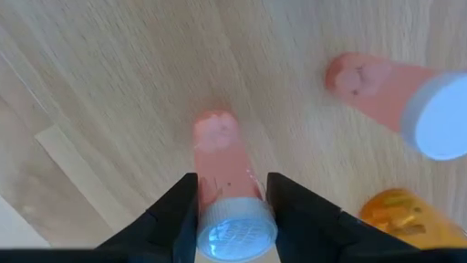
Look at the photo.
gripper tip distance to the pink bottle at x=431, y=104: 68 millimetres
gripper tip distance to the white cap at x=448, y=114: 71 millimetres
